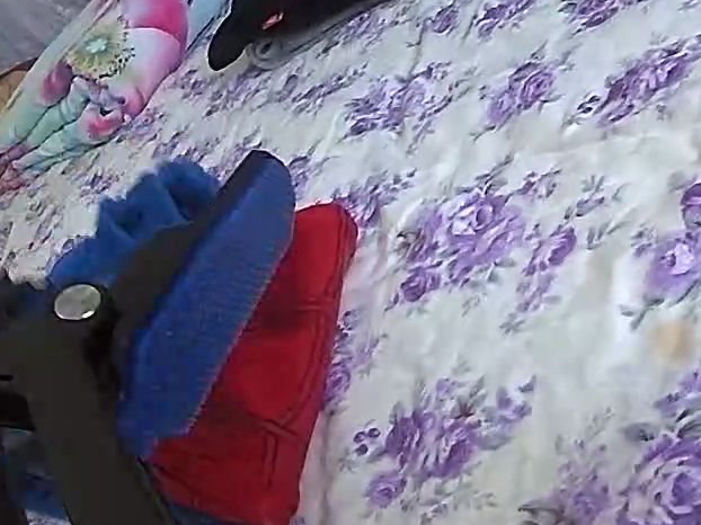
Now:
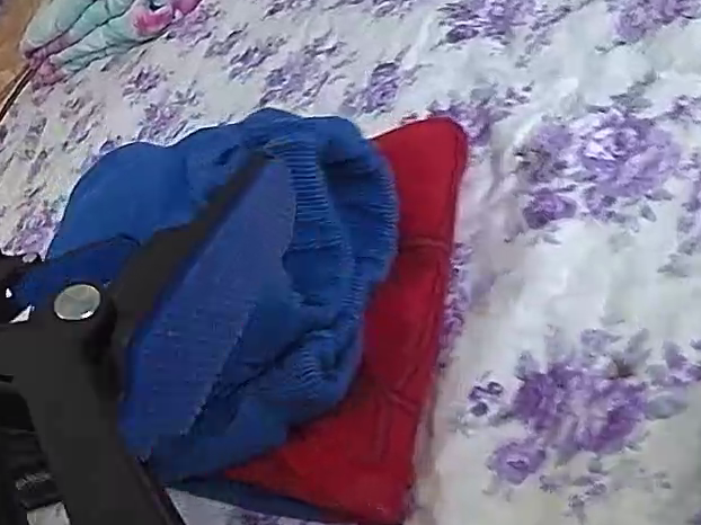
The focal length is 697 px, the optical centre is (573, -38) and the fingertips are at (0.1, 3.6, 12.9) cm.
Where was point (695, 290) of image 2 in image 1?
[526, 342]
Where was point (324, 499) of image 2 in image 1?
[231, 516]
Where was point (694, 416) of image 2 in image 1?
[516, 447]
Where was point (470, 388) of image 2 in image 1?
[355, 432]
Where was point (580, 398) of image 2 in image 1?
[432, 435]
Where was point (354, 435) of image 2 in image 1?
[253, 465]
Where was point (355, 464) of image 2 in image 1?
[256, 490]
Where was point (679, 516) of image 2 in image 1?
out of view
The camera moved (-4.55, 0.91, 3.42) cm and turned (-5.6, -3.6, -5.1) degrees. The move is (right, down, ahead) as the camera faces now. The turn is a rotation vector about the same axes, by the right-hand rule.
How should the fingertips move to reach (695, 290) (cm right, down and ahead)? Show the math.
In image 1: (526, 342)
Lens distortion: too large to triangulate
Depth by eye ≈ 17.3 cm
Right of the camera ≈ 3.4 cm
Down from the camera ≈ 8.9 cm
Offset = (right, down, depth) - fingertips = (3.4, 8.9, 17.3) - (0.1, 3.6, 12.9) = (3.3, 5.3, 4.4) cm
Between the fingers? no
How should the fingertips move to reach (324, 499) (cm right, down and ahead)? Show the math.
In image 1: (231, 516)
Lens distortion: too large to triangulate
Depth by eye ≈ 14.2 cm
Right of the camera ≈ -7.0 cm
Down from the camera ≈ 15.1 cm
Offset = (right, down, depth) - fingertips = (-7.0, 15.1, 14.2) - (0.1, 3.6, 12.9) = (-7.1, 11.5, 1.3) cm
Between the fingers? no
